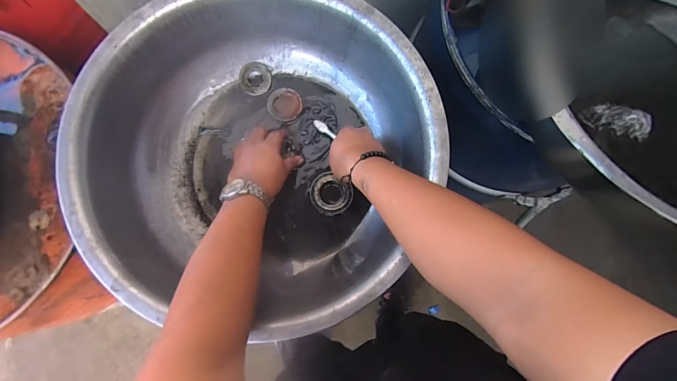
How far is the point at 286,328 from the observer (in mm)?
417

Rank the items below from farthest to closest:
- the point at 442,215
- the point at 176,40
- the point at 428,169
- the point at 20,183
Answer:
the point at 20,183, the point at 176,40, the point at 428,169, the point at 442,215

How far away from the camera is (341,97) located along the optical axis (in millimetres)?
614

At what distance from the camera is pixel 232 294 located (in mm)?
343

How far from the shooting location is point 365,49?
53.1 centimetres

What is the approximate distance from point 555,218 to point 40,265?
1.61m

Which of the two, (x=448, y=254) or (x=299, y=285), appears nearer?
(x=448, y=254)

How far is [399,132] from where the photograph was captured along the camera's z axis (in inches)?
21.43

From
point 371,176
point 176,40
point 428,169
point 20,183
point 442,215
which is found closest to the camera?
point 442,215

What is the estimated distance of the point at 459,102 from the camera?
0.69 metres

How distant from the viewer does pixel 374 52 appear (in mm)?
521

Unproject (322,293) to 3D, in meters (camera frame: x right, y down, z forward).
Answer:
(-0.025, 0.154, 0.511)

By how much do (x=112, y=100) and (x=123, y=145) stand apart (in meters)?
0.07

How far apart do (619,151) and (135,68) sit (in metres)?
0.77

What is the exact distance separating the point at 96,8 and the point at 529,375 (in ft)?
2.91

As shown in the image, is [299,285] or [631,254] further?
[631,254]

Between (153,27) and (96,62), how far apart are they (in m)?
0.09

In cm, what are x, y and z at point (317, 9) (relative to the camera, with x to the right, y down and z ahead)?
(-3.2, -26.9, 51.4)

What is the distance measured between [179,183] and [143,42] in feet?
0.72

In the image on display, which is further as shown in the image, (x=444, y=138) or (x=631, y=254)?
(x=631, y=254)

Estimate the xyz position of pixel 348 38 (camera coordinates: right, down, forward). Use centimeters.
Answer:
(1.5, -23.5, 53.6)

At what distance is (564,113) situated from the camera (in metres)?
0.42

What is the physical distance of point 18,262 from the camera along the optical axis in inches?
21.31
